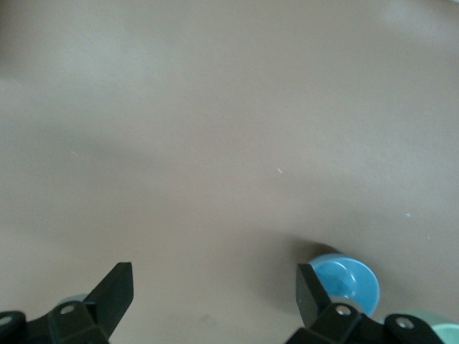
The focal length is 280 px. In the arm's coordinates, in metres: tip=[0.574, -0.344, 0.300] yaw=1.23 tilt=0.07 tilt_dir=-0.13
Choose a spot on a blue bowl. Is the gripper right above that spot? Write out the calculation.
Blue bowl: pixel (345, 276)
Where the gripper would land: (223, 184)
Error right in the picture ≈ 0.203 m
Error up in the picture ≈ -0.157 m
Picture right, in the arm's axes = (cos(yaw), sin(yaw)) = (cos(1.23), sin(1.23)) = (0.334, 0.942)
Picture up, in the arm's axes = (-sin(yaw), cos(yaw)) = (-0.942, 0.334)
Move = error right · picture right + error up · picture up = 0.203 · (0.334, 0.942) + (-0.157) · (-0.942, 0.334) = (0.216, 0.139) m
New position = tip + move = (0.574, -0.344) + (0.216, 0.139) = (0.790, -0.205) m
Distance to move = √(0.216² + 0.139²) = 0.257 m
Lined up (within 0.02 m)? 0.257 ≥ 0.02, so no
